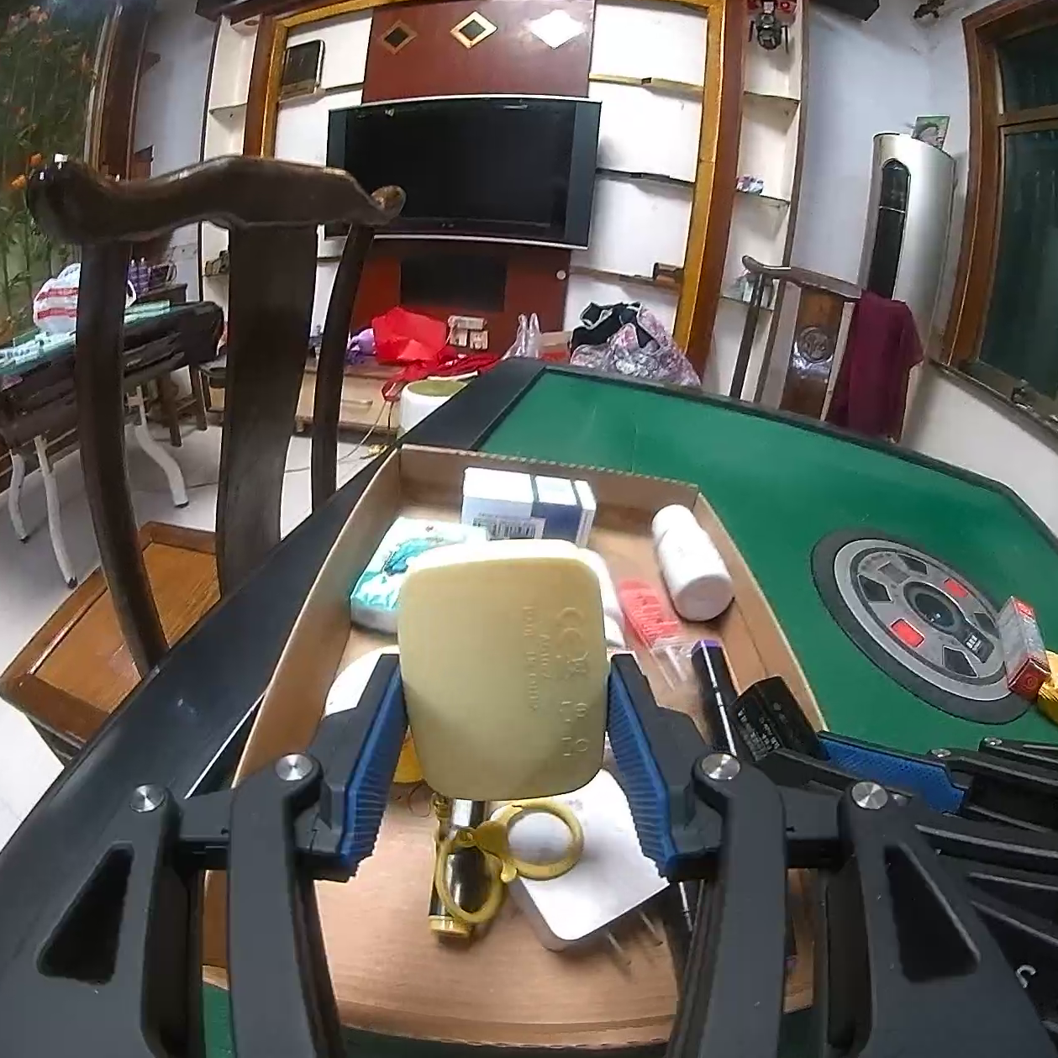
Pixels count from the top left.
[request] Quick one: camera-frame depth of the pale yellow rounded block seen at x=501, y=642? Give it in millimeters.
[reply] about 106 mm
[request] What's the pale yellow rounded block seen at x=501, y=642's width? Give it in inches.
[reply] about 1.7 in
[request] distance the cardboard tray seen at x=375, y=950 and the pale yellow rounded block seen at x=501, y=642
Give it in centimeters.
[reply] about 11.4 cm
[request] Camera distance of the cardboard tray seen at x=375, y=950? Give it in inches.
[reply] about 4.6 in
